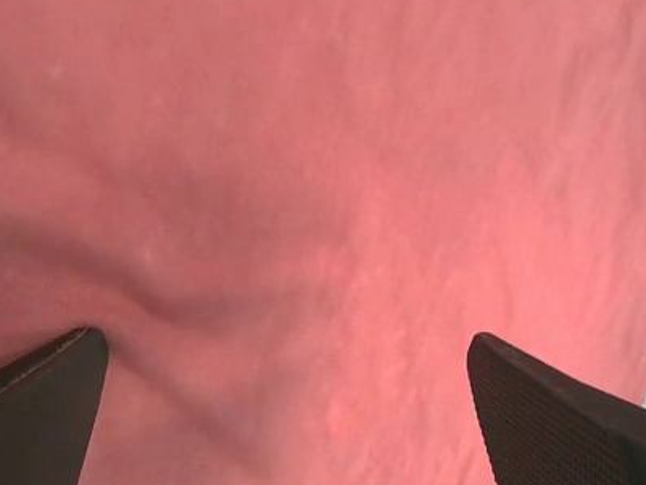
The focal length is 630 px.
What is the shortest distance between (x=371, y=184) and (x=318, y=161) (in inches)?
0.87

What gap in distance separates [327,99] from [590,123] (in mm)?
130

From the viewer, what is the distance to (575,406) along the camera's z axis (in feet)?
0.321

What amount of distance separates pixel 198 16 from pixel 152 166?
0.036 meters

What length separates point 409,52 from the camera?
0.186 meters

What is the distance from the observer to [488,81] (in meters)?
0.211

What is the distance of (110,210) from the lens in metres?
0.144

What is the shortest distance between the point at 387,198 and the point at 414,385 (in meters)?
0.075

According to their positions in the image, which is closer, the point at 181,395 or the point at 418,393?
the point at 181,395

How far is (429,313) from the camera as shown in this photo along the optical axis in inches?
8.83

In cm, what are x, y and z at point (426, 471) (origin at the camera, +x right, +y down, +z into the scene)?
(4.1, 9.1, 25.1)

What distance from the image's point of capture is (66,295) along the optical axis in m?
0.142

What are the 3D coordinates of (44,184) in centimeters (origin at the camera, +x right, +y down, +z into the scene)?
(-6.0, -1.2, 13.3)

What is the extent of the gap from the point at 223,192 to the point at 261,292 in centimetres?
3.2

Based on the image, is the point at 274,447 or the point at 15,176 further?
the point at 274,447

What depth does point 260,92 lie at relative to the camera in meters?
0.160

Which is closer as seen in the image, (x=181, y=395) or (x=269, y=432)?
(x=181, y=395)

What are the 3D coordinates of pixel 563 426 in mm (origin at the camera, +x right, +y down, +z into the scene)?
(37, 29, 99)

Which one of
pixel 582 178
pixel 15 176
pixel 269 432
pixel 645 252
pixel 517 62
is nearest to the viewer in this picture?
pixel 15 176

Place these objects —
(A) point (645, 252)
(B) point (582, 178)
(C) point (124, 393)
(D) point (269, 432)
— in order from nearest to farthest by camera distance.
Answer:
1. (C) point (124, 393)
2. (D) point (269, 432)
3. (B) point (582, 178)
4. (A) point (645, 252)

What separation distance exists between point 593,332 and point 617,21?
139 millimetres

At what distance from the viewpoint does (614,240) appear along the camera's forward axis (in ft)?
0.951

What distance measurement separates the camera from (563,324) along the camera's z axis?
28.3 cm
